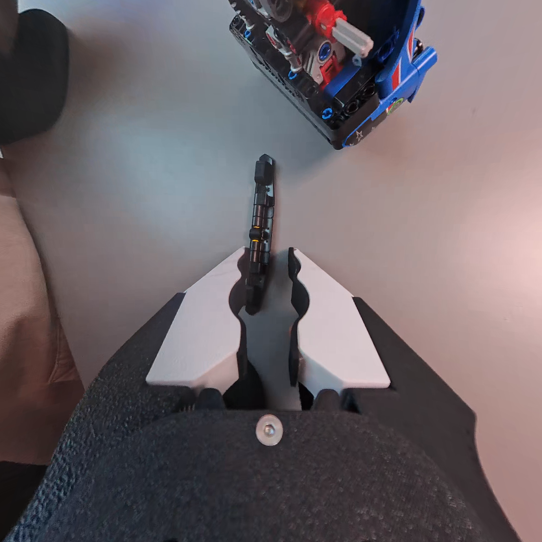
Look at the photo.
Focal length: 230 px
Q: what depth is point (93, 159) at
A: 232mm.
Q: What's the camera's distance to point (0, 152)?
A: 295mm.
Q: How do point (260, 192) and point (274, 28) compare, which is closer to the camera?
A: Point (274, 28).
